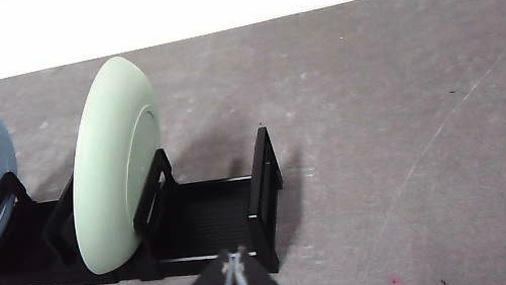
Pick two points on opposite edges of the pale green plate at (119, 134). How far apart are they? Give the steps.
True size ≈ 17.8 cm
Edges: (90, 269), (135, 66)
Size in pixels = √((135 − 90)² + (269 − 66)²) = 208 px
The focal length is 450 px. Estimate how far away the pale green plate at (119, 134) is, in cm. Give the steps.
Distance from the camera = focal length × true size / size in pixels = 450 × 17.8 / 208 = 38.5 cm
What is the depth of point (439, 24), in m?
0.629
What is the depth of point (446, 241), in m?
0.391
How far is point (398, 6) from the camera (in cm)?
69.7
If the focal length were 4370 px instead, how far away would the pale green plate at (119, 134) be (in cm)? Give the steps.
Distance from the camera = focal length × true size / size in pixels = 4370 × 17.8 / 208 = 374.0 cm
